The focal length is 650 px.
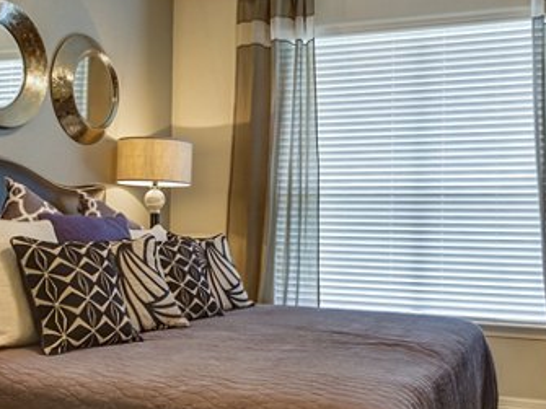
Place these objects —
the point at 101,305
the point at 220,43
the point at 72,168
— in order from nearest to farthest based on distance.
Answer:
the point at 101,305
the point at 72,168
the point at 220,43

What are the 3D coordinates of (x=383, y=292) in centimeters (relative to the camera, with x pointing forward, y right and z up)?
(389, 65, -52)

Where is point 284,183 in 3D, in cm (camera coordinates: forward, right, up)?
(396, 7, 13)

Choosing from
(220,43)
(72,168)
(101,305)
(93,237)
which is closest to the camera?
(101,305)

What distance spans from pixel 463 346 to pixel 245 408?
1169 millimetres

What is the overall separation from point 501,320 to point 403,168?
100 cm

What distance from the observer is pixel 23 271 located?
1.96 meters

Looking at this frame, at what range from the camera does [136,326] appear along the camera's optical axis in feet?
7.53

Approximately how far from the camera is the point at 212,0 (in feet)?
14.1

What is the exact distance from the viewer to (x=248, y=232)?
3.99 meters

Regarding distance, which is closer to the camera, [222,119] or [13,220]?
[13,220]

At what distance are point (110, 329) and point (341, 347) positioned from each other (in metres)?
0.73

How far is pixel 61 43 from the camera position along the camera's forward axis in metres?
3.30

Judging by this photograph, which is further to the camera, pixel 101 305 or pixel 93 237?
pixel 93 237

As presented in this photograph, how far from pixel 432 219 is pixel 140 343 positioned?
2.22m

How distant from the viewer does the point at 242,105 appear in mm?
4095

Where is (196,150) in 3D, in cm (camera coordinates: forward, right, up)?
(433, -51, 36)

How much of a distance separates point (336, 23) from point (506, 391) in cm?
234

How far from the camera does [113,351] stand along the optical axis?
1.92 meters

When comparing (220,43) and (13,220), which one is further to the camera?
(220,43)

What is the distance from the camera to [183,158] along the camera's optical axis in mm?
3678

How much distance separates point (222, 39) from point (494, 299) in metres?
2.32

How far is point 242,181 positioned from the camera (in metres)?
4.08
